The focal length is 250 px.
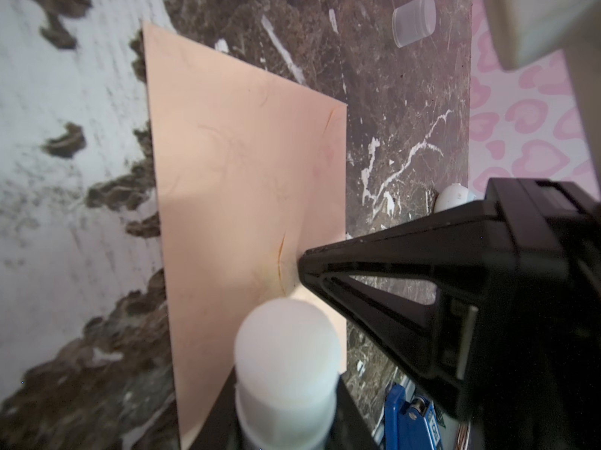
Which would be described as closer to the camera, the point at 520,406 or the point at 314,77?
the point at 520,406

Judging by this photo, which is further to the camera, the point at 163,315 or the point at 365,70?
the point at 365,70

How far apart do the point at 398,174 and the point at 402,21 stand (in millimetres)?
110

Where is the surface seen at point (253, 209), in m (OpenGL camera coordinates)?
(-0.020, 0.006, -0.103)

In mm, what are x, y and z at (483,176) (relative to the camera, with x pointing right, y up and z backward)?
(388, 96, -568)

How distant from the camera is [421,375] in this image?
9.5cm

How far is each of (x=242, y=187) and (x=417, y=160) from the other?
230 millimetres

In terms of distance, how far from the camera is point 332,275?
11.5 centimetres

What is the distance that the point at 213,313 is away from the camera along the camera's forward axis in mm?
91

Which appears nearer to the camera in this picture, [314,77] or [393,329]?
[393,329]

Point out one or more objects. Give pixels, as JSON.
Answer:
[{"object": "white stick", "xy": [284, 350]}, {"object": "clear cap", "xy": [414, 21]}]

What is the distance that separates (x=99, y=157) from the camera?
64 mm

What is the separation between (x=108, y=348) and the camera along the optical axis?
6.8 centimetres

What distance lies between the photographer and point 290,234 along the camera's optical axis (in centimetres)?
12.2

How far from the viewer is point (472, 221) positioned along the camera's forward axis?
0.285 ft

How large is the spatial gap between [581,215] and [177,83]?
12.6 cm

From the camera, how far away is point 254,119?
0.10m

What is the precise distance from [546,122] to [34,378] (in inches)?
27.61
